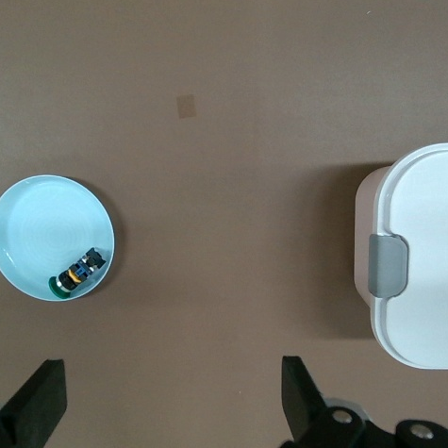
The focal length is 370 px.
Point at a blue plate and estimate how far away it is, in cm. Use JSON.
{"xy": [48, 219], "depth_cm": 53.8}
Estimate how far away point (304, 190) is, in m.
0.505
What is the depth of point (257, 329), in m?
0.544
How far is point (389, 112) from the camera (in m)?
0.480
